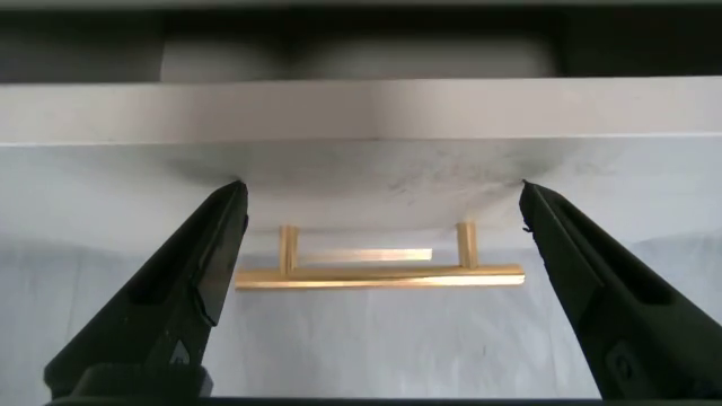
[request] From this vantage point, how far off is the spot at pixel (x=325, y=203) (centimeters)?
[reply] 15.1 centimeters
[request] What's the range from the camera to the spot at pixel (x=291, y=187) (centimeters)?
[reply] 13.5 centimeters
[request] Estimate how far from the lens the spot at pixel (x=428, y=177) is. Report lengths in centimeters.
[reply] 12.7 centimeters
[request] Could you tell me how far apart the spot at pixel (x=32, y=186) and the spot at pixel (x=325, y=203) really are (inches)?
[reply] 4.2 inches
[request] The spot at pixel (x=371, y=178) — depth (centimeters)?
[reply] 12.7 centimeters
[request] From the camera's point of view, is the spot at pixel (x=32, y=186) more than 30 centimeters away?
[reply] nope
